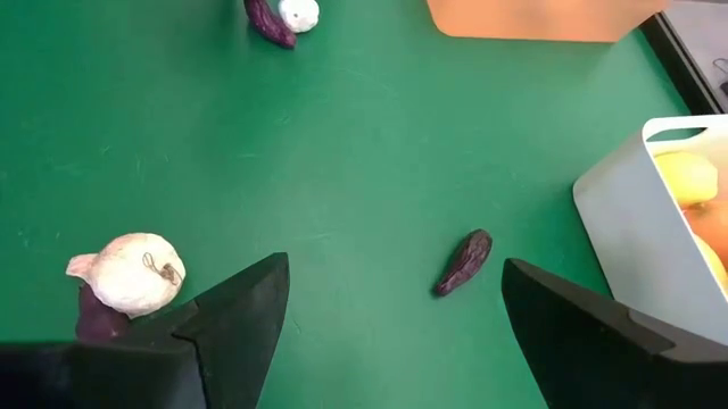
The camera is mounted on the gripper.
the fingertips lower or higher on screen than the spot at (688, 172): lower
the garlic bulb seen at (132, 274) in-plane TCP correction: 130 mm to the left, 42 mm down
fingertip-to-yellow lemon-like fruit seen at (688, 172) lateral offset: 253 mm to the right
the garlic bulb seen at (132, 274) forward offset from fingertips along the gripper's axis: 65 mm
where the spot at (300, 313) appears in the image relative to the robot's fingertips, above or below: below
